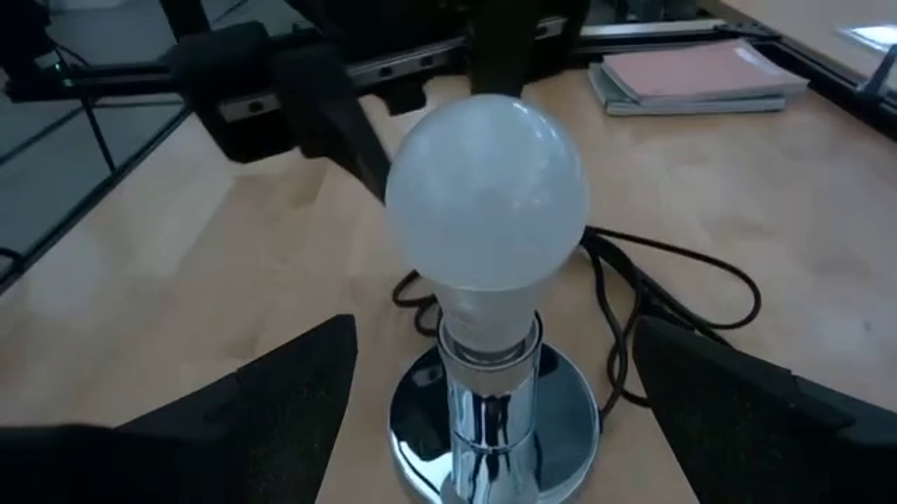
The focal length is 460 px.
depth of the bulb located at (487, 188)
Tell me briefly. About 0.110m.
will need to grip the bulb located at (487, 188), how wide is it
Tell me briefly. 0.052m wide.
